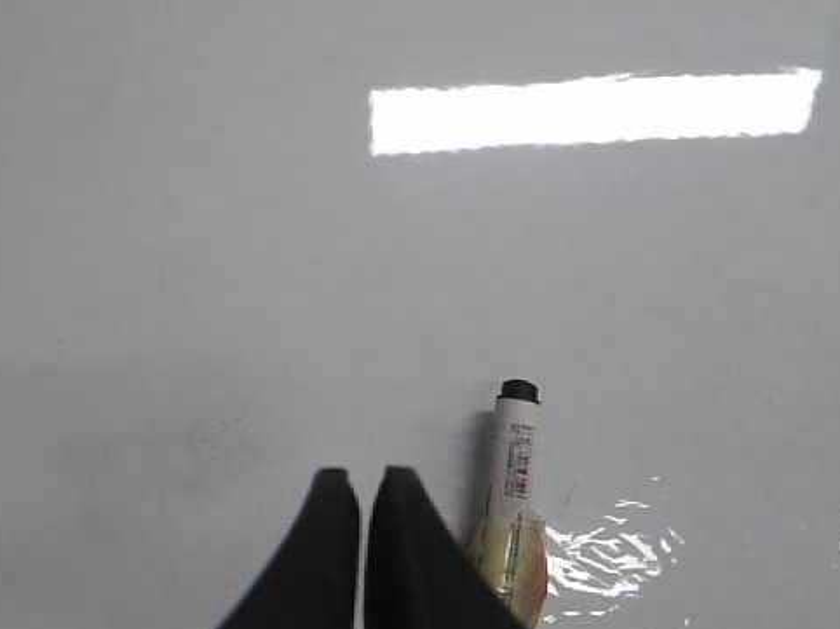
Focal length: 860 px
Is it a move to the right to line the TCP up with the marker? (Y/N) Answer: Y
What's the remaining forward stroke to the marker? Answer: 5.8 inches
vertical offset, wrist-cam image, gripper line to the marker Answer: down: 4.4 inches
